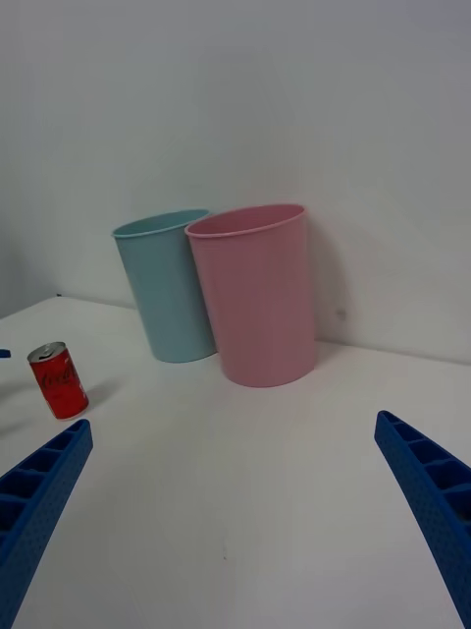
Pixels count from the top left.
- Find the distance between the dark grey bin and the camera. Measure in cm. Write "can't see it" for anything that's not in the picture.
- can't see it
- How far off is point (303, 59) from the pink bin at (257, 295)? Measure in cm. Write "can't see it" for anything that's not in the picture.
- About 29.6 cm, straight-line.
- Which is further into the scene, the light blue bin or point (355, 594)? Write "can't see it" for anything that's not in the picture.
- the light blue bin
- Is there a small red aluminum can in view? Reply YES or NO.
- YES.
- Quick sanity check: point (131, 91) more than 29 cm out from the camera? Reply YES or NO.
- YES.
